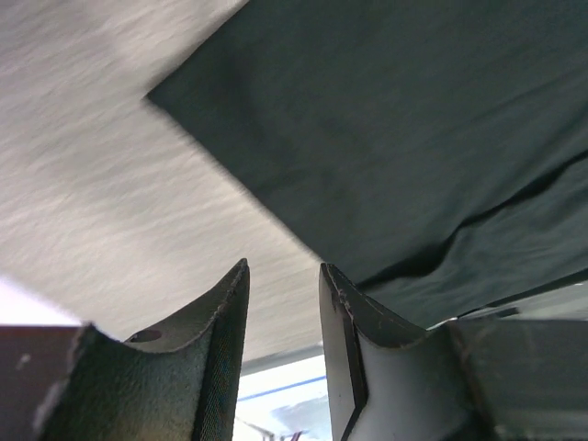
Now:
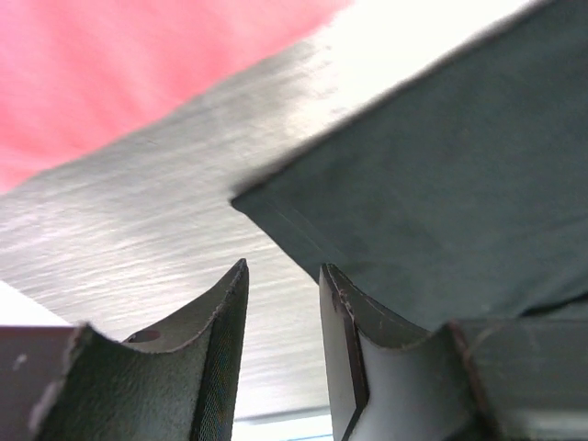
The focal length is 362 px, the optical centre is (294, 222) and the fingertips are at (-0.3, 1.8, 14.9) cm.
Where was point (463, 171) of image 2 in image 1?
[380, 54]
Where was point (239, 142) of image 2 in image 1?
[144, 26]
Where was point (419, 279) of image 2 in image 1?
[354, 189]
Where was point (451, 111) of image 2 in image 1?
out of view
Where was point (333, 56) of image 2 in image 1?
out of view
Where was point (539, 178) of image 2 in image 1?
[458, 60]
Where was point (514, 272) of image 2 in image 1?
[447, 175]
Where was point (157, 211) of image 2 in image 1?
[67, 120]
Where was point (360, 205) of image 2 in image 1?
[281, 98]
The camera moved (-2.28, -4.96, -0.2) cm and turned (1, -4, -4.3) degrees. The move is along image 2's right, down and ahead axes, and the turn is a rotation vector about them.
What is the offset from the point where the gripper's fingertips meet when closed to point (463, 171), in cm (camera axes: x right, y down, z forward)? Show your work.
In image 1: (380, 54)
Lens distortion: small
With the camera's turn undone = (380, 54) rotated by (-1, 4, 4.3) degrees = (419, 66)
Shift in y = 66 - 171 = -105 px
Pixels from centre = 66 - 222 = -156 px
Depth = (focal length × move down - pixels from centre × move ahead) / shift = (362 × (-4.96) - (-156) × (-0.2)) / (-105) = (-1795.52 - 31.2) / (-105) = -1826.72 / (-105) = 17.4 cm
Right of the camera = (x - centre x) × depth / focal length = (463 - 294) × 17.4 / 362 = 8.1 cm
Down from the camera = (y - centre y) × depth / focal length = (171 - 222) × 17.4 / 362 = -2.5 cm
Offset = (right, down, depth) - fingertips = (8.1, -2.5, 17.4) - (-0.3, 1.8, 14.9) = (8.4, -4.3, 2.5) cm
Between the fingers? no
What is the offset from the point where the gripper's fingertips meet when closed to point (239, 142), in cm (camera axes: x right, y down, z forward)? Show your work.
In image 1: (144, 26)
Lens distortion: small
With the camera's turn undone = (144, 26) rotated by (-1, 4, 4.3) degrees = (188, 29)
Shift in y = 29 - 142 = -113 px
Pixels from centre = 29 - 222 = -193 px
Depth = (focal length × move down - pixels from centre × move ahead) / shift = (362 × (-4.96) - (-193) × (-0.2)) / (-113) = (-1795.52 - 38.6) / (-113) = -1834.12 / (-113) = 16.2 cm
Right of the camera = (x - centre x) × depth / focal length = (239 - 294) × 16.2 / 362 = -2.5 cm
Down from the camera = (y - centre y) × depth / focal length = (142 - 222) × 16.2 / 362 = -3.6 cm
Offset = (right, down, depth) - fingertips = (-2.5, -3.6, 16.2) - (-0.3, 1.8, 14.9) = (-2.2, -5.4, 1.3) cm
Between the fingers? no
